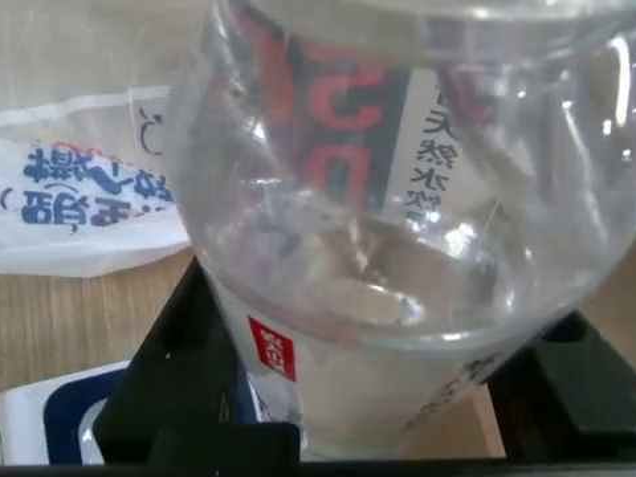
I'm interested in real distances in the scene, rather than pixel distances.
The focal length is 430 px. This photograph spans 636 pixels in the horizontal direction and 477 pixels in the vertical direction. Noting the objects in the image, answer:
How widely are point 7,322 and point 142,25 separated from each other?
0.244 metres

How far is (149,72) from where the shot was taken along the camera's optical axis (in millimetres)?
330

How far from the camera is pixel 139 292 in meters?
0.272

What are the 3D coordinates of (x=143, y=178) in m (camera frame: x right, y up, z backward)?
(-0.121, 0.042, -0.296)

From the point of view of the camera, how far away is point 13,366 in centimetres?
22.3

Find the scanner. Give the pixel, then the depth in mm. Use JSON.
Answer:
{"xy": [48, 418], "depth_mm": 172}

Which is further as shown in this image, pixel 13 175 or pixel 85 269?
pixel 13 175

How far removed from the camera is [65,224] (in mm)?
222

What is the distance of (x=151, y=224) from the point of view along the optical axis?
0.201m

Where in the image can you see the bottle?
(422, 199)

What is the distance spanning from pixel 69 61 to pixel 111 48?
1.38 inches

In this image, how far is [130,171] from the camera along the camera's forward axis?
11.44 inches

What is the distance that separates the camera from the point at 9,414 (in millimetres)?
170

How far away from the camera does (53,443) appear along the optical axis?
170 millimetres

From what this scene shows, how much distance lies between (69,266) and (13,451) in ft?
0.240

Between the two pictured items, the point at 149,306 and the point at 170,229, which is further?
the point at 149,306

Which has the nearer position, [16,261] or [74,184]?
[16,261]

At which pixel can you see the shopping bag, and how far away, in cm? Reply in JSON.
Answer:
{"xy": [23, 199], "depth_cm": 23.9}

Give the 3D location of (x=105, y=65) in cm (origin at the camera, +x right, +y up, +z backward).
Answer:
(-15.5, 12.6, -30.9)

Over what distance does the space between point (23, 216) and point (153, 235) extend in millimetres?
95
